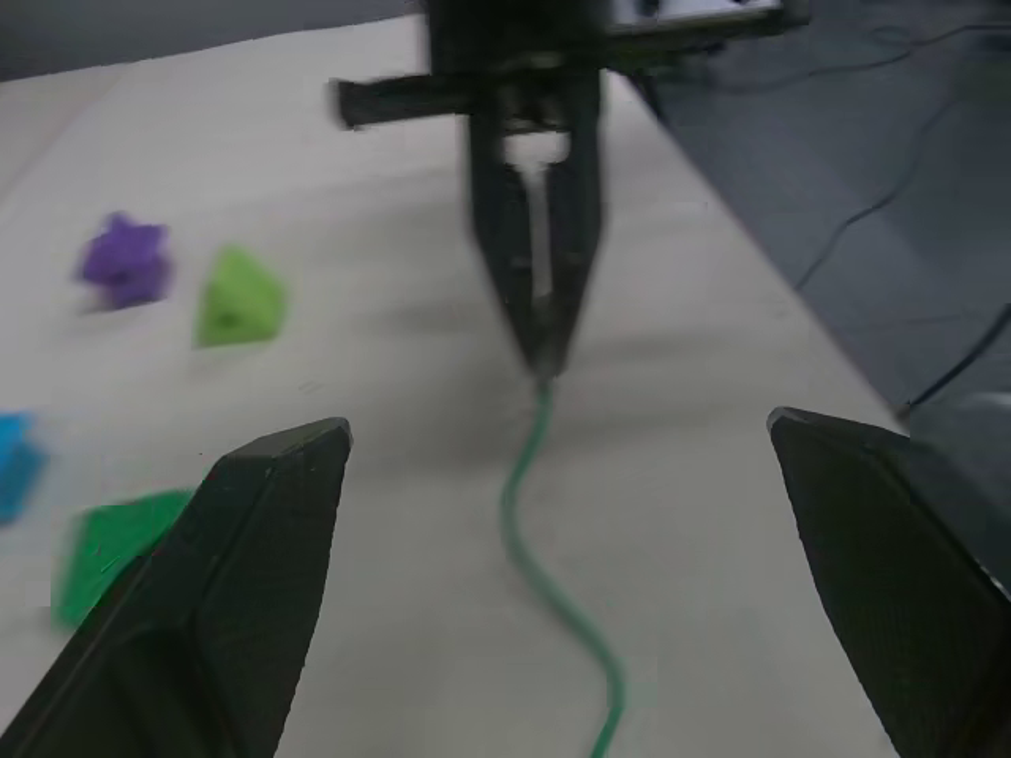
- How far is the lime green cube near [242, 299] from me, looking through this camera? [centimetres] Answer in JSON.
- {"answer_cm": 24}
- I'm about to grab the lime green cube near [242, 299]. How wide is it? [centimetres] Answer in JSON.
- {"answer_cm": 3}
